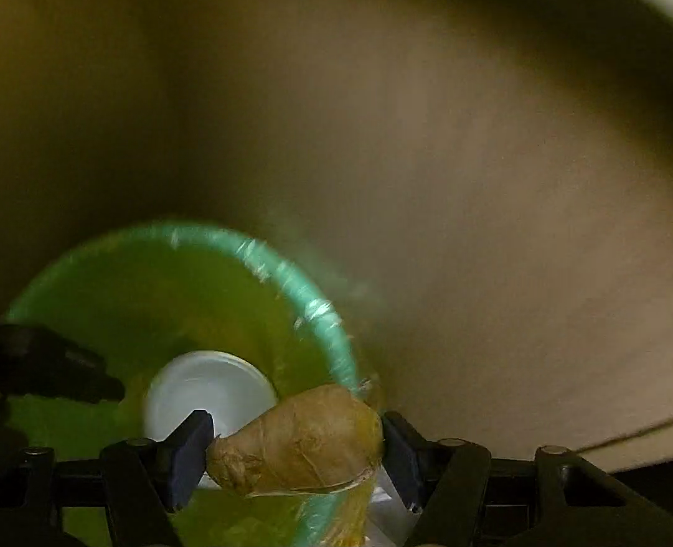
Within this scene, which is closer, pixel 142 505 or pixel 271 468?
pixel 142 505

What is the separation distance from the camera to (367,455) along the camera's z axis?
4.46 inches

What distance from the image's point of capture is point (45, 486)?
0.06 m

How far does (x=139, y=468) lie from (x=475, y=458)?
70 mm

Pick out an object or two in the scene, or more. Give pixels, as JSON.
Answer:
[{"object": "white bowl", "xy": [207, 388]}]

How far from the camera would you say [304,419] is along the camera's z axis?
4.55 inches

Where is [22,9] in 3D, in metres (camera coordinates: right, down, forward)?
(-0.192, -0.175, 0.208)

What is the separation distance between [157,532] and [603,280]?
174mm

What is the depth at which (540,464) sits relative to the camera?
3.19 inches

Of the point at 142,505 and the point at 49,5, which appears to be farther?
the point at 49,5

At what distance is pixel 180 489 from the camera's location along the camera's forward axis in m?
0.09

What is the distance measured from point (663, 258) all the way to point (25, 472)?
19.4 centimetres

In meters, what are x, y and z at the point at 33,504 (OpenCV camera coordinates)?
(-0.049, 0.037, 0.057)

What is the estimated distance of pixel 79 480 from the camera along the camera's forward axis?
74 millimetres

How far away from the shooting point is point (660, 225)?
0.13 m

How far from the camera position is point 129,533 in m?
0.06

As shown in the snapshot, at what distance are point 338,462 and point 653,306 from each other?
134mm
